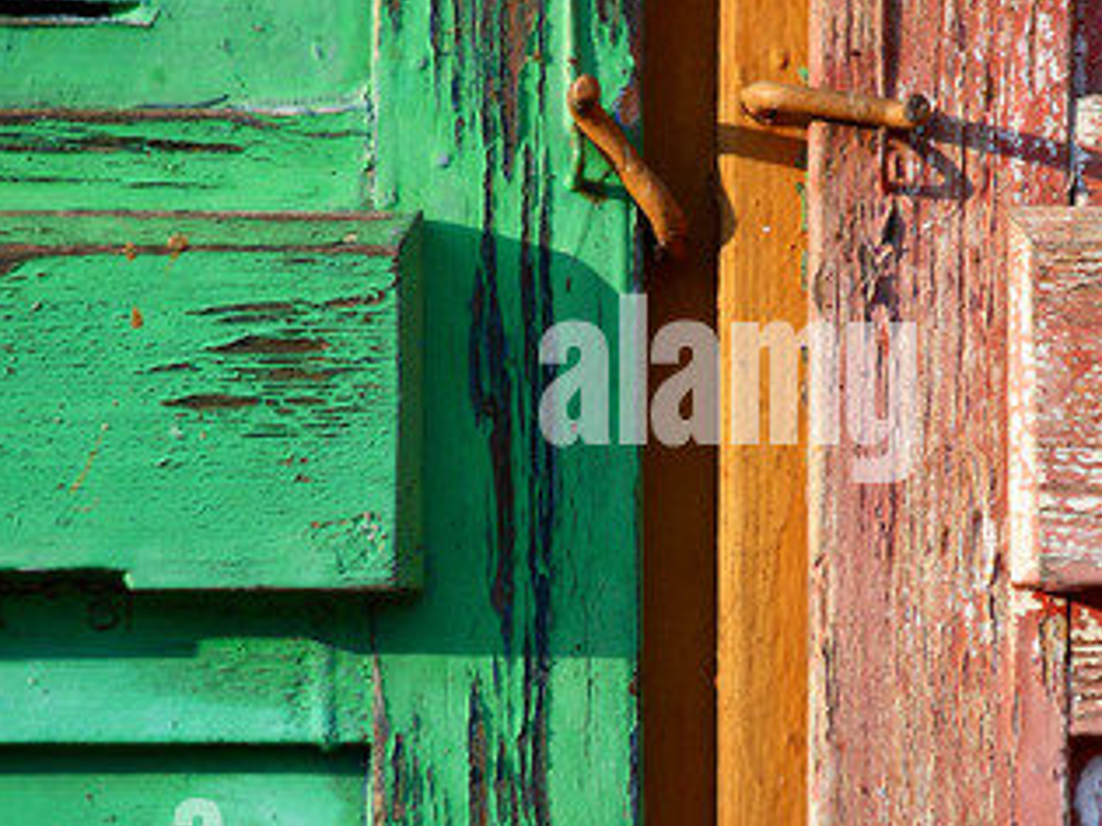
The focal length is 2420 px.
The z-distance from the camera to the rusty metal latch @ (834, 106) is 938 millimetres.
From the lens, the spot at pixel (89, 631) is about 942 millimetres away.
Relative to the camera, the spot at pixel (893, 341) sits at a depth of 952 millimetres.
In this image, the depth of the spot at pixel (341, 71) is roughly 963 millimetres.
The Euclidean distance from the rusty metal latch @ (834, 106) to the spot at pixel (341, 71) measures 197 millimetres.
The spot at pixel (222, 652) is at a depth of 943 millimetres.
